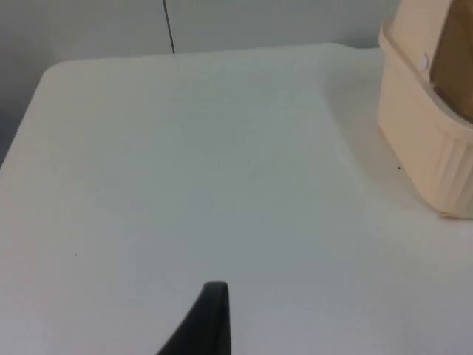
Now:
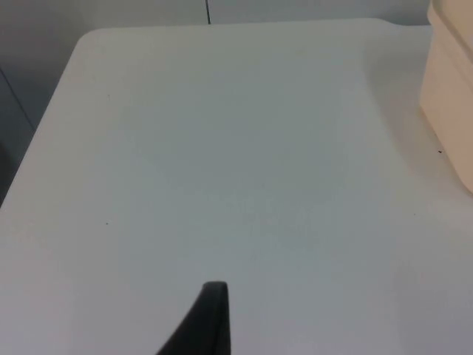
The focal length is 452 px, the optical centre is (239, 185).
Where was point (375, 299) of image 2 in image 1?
[343, 314]
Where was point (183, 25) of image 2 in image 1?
[148, 54]
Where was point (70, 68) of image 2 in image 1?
[36, 100]
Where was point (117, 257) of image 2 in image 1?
[88, 288]
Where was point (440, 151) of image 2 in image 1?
[399, 167]
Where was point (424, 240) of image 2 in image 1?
[387, 254]
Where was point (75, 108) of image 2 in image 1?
[42, 139]
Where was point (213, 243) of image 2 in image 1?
[185, 268]
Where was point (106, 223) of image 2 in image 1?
[76, 254]
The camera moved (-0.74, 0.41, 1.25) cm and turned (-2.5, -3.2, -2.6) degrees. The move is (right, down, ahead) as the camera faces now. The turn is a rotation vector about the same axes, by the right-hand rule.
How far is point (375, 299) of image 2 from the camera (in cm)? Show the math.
Same point in image 1: (343, 314)
Lens distortion: small
Corrected for the turn = (343, 314) rotated by (2.5, 3.2, 2.6) degrees = (363, 300)
Shift in x = 363 − 375 = -12 px
Pixels from centre = 363 − 239 = 124 px
Depth = (focal length × move right − pixels from centre × move ahead) / shift = (452 × (-0.74) − 124 × 1.25) / (-12) = (-334.48 − 155) / (-12) = -489.48 / (-12) = 40.8 cm
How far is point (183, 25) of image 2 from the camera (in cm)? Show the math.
Same point in image 1: (148, 54)
Lens distortion: small
Corrected for the turn = (148, 54) rotated by (2.5, 3.2, 2.6) degrees = (179, 30)
Shift in y = 30 − 25 = 5 px, too small to triangulate
Estimated depth ≈ 76.3 cm
